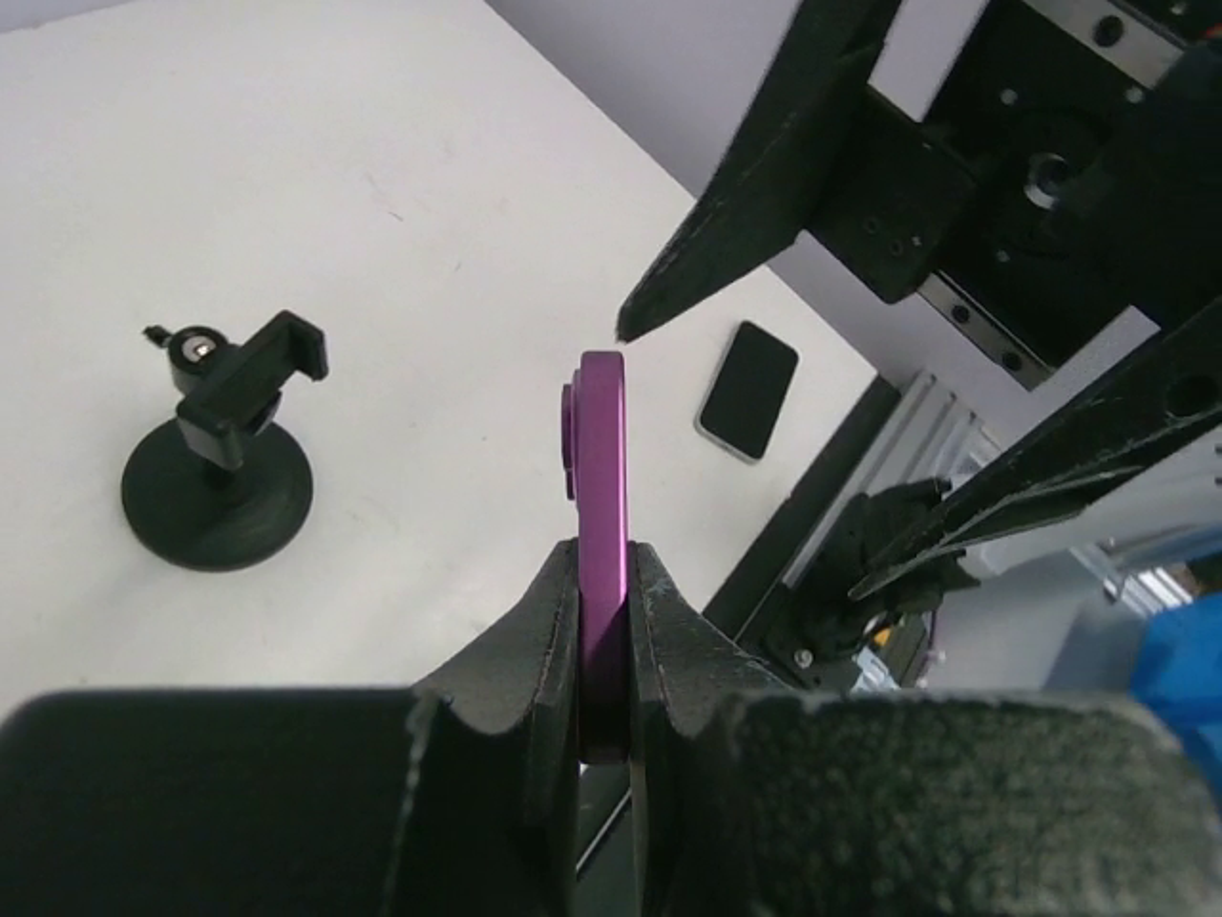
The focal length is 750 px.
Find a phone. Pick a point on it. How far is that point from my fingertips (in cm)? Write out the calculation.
Where the fingertips would meet: at (607, 556), depth ≈ 14.9 cm
Phone: at (739, 411), depth ≈ 68.8 cm
Ahead = object depth − fingertip depth = 68.8 − 14.9 = 53.9 cm
Right of the fingertips ≈ 11.6 cm
Down from the fingertips ≈ -7.1 cm
Total distance = √(ahead² + right² + down²) = √(53.9² + 11.6² + (-7.1)²) = 55.6 cm
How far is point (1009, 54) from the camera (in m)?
0.182
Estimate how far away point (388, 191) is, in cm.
64.5
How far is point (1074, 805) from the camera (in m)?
0.031
